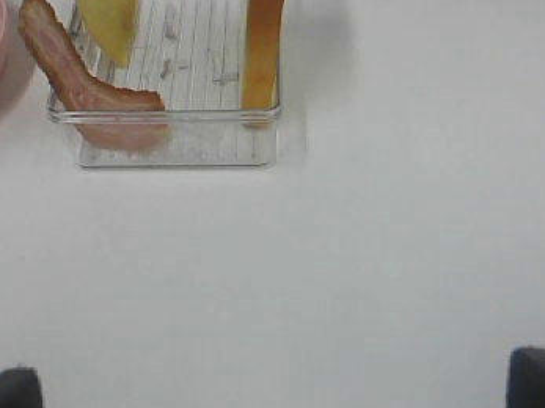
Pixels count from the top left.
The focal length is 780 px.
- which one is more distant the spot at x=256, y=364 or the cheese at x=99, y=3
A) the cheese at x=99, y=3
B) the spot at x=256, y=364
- A
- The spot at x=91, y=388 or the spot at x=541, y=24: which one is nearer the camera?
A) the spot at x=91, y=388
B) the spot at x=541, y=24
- A
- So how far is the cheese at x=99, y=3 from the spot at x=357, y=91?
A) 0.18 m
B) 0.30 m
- A
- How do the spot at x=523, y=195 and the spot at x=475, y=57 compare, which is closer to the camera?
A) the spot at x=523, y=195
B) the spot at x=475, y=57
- A
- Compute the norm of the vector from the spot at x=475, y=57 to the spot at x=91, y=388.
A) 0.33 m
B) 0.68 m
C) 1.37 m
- A
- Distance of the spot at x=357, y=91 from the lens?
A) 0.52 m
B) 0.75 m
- A
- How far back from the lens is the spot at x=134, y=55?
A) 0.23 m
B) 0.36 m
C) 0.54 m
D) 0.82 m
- C
